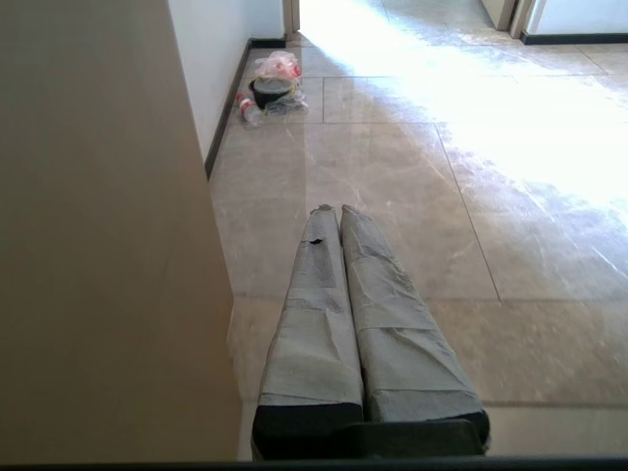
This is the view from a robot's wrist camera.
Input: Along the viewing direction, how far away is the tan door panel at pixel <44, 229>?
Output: 8.6 in
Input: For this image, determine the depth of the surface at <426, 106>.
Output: 64.4 in
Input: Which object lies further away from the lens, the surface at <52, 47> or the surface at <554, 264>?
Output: The surface at <554, 264>
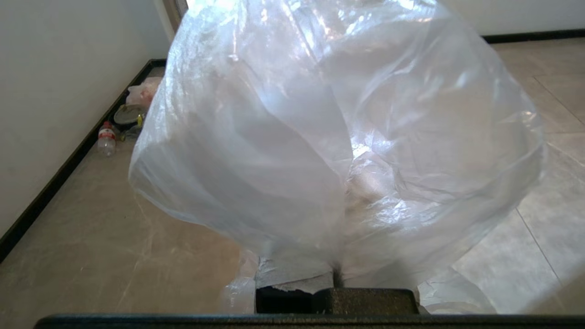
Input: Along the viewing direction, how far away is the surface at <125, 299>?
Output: 30.2 in
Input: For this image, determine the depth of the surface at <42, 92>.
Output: 41.4 in
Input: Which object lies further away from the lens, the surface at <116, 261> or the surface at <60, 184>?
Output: The surface at <60, 184>
